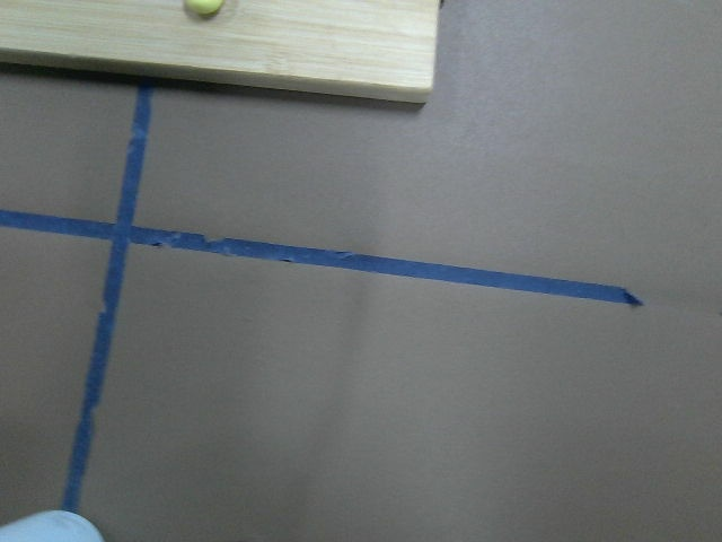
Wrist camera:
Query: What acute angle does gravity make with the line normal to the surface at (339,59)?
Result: 0°
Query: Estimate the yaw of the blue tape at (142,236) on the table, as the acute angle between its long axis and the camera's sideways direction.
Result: 7°
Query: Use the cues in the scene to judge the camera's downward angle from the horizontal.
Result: 83°
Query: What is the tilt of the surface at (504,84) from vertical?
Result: 90°
